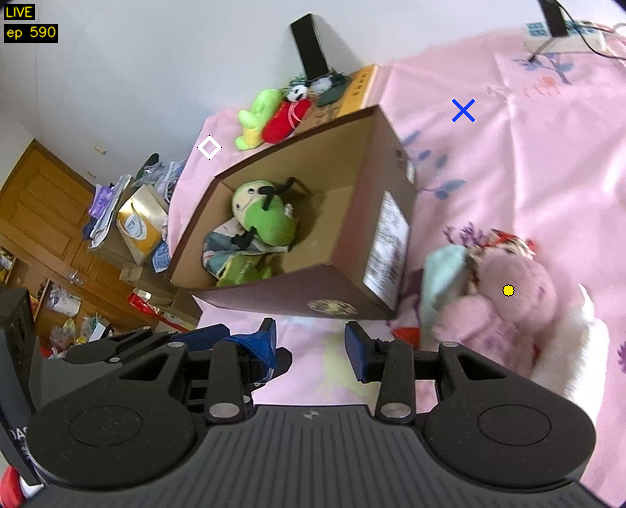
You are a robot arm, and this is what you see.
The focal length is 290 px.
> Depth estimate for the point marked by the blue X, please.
I'd say 13.4 inches.
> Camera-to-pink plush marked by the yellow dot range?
The camera is 6.2 inches from the pink plush marked by the yellow dot.
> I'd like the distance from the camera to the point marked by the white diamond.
32.4 inches from the camera.
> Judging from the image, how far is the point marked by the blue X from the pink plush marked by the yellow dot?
Somewhere around 12.0 inches.
